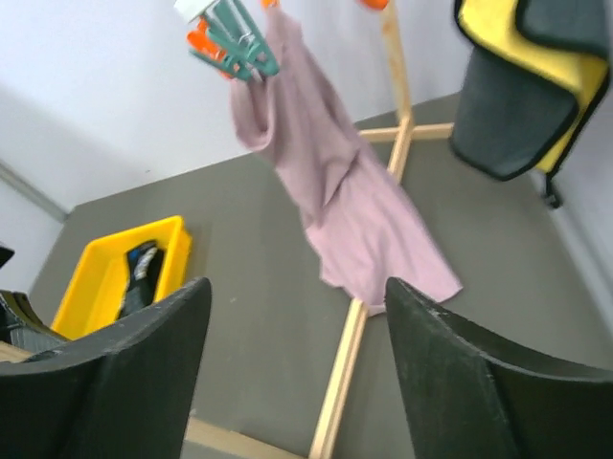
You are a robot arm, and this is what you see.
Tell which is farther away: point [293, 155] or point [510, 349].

Point [293, 155].

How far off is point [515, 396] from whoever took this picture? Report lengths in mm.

57 millimeters.

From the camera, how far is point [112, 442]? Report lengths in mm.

73 millimeters.

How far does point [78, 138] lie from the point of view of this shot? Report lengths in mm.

884 millimeters.

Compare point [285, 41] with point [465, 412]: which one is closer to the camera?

Point [465, 412].

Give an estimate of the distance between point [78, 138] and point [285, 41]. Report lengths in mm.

671 millimeters.

